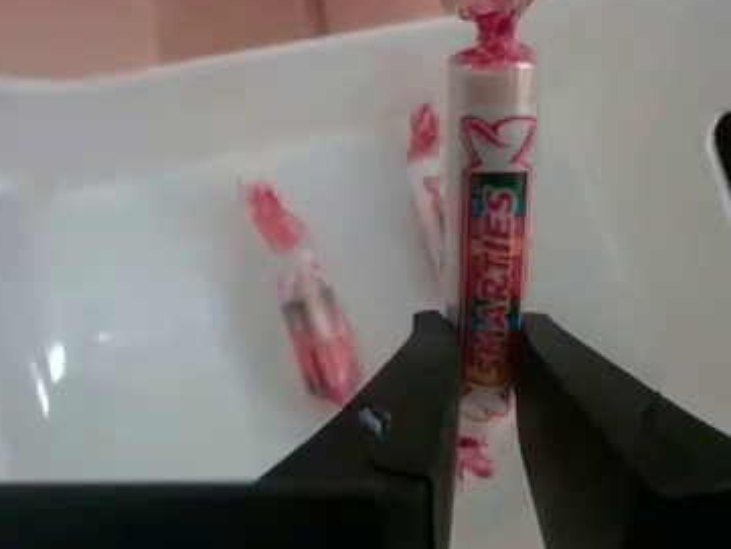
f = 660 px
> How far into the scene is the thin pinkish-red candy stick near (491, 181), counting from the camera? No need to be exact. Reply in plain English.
About 91 mm.
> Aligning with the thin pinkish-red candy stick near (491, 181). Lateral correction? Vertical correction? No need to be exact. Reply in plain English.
Approximately 3 mm left and 31 mm up.
